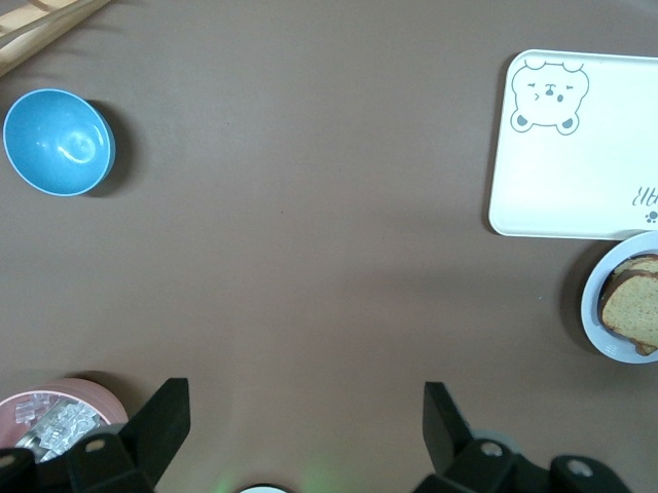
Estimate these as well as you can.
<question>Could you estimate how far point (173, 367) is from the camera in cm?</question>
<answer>64.0 cm</answer>
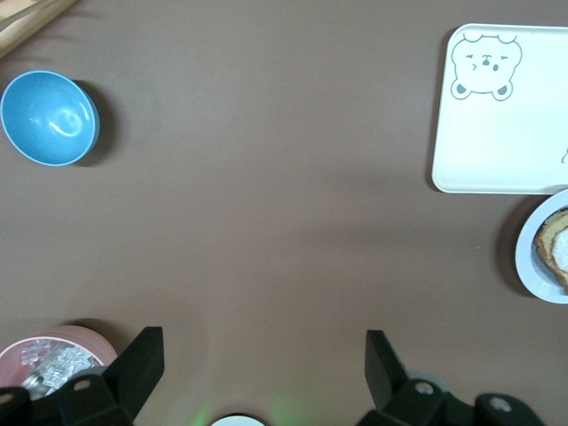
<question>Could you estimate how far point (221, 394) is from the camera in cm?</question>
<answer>67.6 cm</answer>
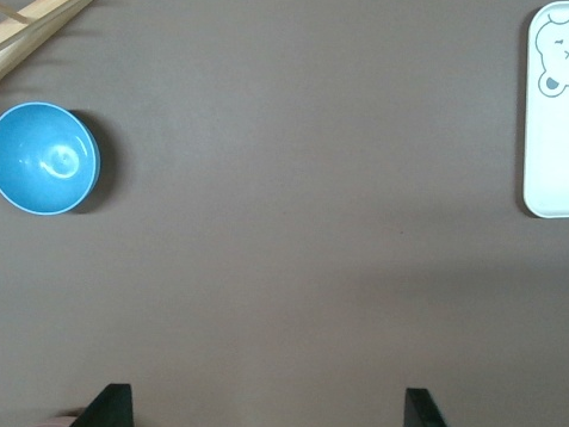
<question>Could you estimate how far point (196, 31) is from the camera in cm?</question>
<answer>59.6 cm</answer>
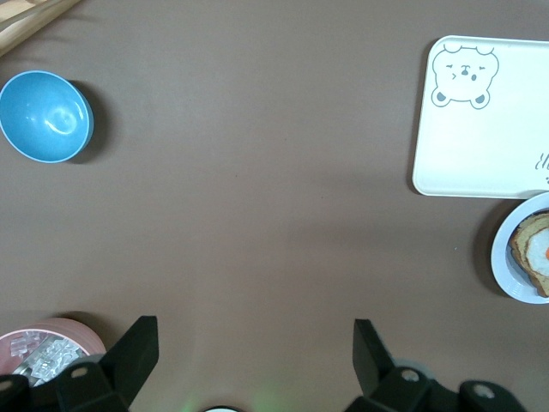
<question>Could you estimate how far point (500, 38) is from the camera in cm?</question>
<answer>55.2 cm</answer>
